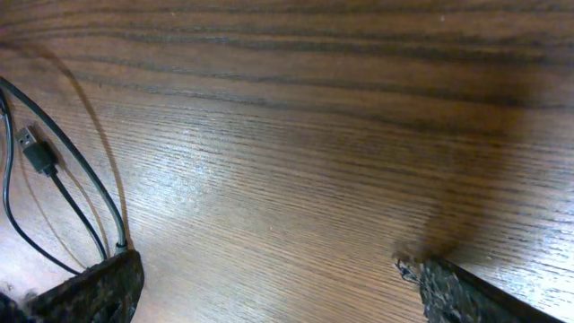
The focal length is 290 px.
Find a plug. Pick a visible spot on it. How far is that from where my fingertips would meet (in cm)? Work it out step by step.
Where the fingertips would meet: pixel (283, 267), depth ≈ 9.5 cm
Plug: pixel (37, 149), depth ≈ 19.5 cm
Forward = object depth - fingertip depth = 19.5 - 9.5 = 10.0 cm
Right of the fingertips ≈ -16.7 cm
Down from the fingertips ≈ -4.3 cm
Total distance = sqrt(forward^2 + right^2 + down^2) = sqrt(10.0^2 + (-16.7)^2 + (-4.3)^2) = 19.9 cm
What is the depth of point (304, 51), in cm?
9.3
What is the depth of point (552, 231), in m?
0.080
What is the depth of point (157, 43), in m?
0.119
